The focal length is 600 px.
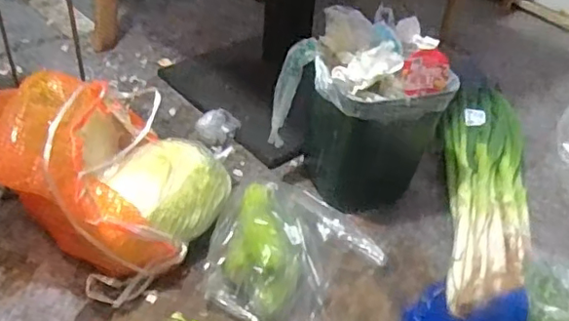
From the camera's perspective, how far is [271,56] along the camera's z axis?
137.8 cm

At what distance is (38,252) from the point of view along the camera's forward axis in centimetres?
103.2

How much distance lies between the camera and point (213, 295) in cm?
94.9

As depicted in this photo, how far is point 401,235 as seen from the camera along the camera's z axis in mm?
1138

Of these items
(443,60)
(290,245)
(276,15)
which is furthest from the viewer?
(276,15)

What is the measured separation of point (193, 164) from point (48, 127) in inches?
9.53

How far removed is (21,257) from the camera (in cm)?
101.7

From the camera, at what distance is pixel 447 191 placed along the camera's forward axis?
118.8cm

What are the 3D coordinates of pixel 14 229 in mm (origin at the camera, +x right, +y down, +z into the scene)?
(-490, 125, 1062)

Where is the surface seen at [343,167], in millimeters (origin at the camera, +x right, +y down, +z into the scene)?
(110, 13, 1114)

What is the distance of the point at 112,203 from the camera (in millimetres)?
916

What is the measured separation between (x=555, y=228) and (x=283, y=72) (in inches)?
24.94

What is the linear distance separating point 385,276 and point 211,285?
12.28 inches

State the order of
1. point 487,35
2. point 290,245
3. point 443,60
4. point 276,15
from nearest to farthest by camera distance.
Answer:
1. point 290,245
2. point 443,60
3. point 276,15
4. point 487,35

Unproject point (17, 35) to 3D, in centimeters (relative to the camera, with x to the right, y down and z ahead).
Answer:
(-72.3, -33.7, 159.6)

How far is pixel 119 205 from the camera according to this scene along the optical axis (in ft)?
3.034

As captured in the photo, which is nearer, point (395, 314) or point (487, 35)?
point (395, 314)

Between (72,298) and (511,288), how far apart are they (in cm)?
70.4

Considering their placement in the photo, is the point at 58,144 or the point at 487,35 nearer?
the point at 58,144

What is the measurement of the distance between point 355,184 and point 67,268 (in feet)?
1.777

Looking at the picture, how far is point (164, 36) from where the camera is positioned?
1690mm

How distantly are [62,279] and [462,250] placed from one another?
2.243ft

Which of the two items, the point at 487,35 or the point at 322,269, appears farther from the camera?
the point at 487,35
